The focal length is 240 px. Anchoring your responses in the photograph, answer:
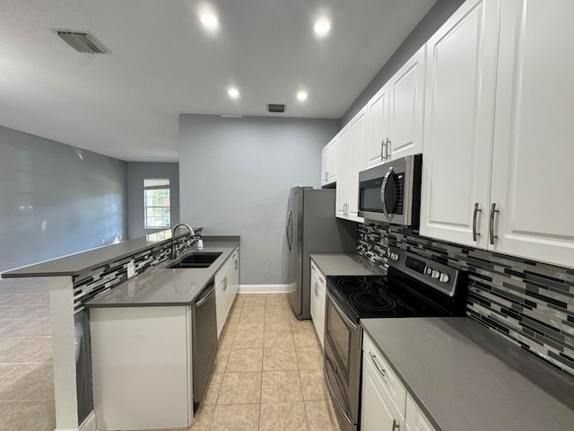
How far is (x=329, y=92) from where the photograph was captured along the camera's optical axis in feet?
9.90

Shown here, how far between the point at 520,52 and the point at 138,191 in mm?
10028

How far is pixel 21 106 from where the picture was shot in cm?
360

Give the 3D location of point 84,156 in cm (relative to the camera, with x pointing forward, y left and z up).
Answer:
(673, 567, 165)

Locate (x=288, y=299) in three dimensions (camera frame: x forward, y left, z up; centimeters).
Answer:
(374, -2, -131)

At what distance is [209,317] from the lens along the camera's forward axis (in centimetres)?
199

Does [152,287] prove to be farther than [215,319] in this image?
No

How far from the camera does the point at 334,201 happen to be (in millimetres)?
2992

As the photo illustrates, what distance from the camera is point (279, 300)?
372cm

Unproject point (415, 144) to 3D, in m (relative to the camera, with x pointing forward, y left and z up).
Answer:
(1.34, -0.72, 0.40)

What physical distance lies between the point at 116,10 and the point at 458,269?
9.42 feet

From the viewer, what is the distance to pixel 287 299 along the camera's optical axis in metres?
3.76

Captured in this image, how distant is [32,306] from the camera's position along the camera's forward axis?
3.40 metres

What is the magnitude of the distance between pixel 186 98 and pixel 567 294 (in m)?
3.82

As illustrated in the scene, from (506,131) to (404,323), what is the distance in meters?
0.98

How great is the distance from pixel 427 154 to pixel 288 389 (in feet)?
6.64

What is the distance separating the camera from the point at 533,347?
100 centimetres

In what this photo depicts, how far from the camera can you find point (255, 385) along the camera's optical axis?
6.59 ft

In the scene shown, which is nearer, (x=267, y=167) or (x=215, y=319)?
(x=215, y=319)

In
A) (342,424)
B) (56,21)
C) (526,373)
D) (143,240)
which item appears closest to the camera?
(526,373)

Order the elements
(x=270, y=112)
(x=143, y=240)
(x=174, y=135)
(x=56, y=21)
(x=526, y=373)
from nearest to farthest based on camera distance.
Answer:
(x=526, y=373)
(x=56, y=21)
(x=143, y=240)
(x=270, y=112)
(x=174, y=135)

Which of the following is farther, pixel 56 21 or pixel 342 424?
pixel 56 21

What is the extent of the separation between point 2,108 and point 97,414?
4.76 metres
